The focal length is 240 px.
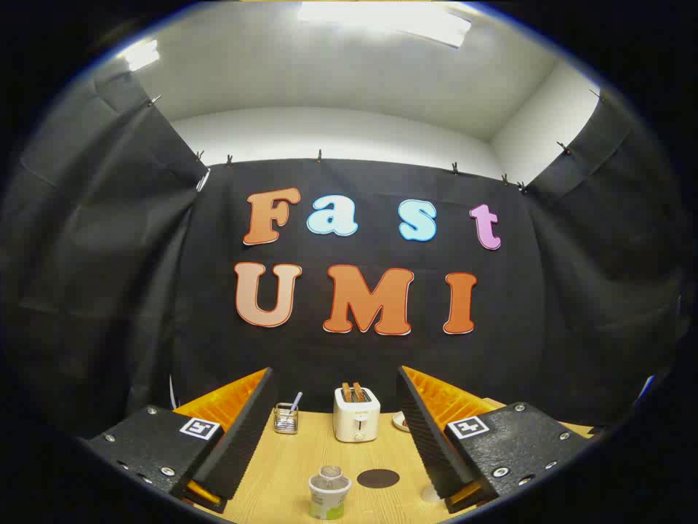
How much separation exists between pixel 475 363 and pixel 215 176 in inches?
68.58

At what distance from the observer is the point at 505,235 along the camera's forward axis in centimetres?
113.1

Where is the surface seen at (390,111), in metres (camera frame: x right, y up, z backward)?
(0.531, 2.100, -2.320)

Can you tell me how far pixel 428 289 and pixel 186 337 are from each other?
104.6cm

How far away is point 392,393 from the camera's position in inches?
30.90

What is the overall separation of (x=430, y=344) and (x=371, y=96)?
287.2cm

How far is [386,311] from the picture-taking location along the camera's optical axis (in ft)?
2.93

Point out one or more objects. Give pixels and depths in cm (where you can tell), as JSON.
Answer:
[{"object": "bottle", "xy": [331, 474]}, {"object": "dark round coaster", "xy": [377, 478]}, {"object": "wooden table", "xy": [296, 466]}, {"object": "wire holder", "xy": [286, 418]}, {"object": "white toaster", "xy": [355, 413], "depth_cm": 51.3}]

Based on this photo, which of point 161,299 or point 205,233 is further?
point 205,233

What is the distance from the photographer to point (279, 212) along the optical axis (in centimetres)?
106.0

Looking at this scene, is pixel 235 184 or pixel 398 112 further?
pixel 398 112

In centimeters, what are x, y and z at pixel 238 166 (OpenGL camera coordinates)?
(-64.3, 65.6, -119.3)

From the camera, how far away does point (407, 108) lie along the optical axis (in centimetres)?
224.9

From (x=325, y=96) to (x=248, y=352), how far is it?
2.92 meters

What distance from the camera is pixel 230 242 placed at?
98.4 centimetres

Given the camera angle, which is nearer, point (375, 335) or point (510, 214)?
point (375, 335)

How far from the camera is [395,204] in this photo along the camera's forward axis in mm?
1111

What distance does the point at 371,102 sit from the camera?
220.9 cm
